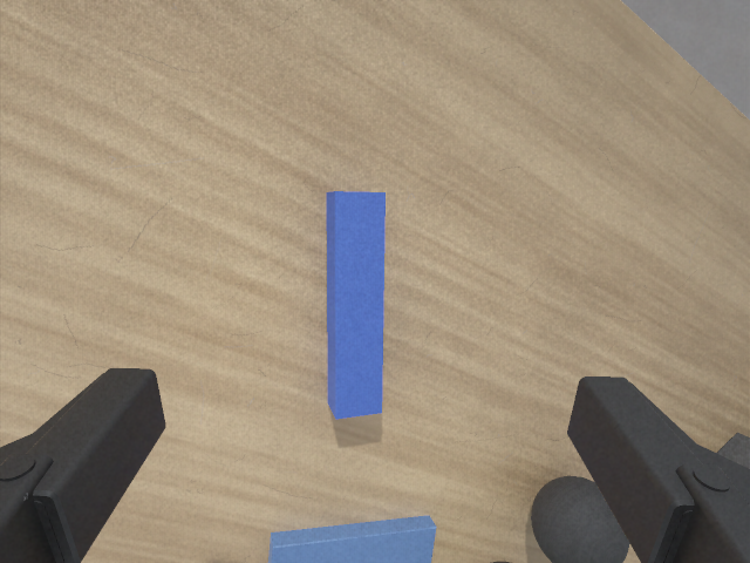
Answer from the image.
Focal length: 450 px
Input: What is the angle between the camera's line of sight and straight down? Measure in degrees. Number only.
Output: 20
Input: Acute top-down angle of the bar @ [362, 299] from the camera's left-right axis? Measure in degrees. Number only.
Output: 89
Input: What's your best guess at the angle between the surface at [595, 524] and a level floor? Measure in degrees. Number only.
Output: 43
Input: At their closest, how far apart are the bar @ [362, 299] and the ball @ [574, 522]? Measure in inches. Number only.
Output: 4
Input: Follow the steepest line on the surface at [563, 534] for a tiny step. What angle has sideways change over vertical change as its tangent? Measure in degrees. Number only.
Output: 27
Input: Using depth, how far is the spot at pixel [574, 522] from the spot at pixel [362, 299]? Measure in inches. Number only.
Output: 5
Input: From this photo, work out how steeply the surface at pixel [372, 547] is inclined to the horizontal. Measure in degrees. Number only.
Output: 0
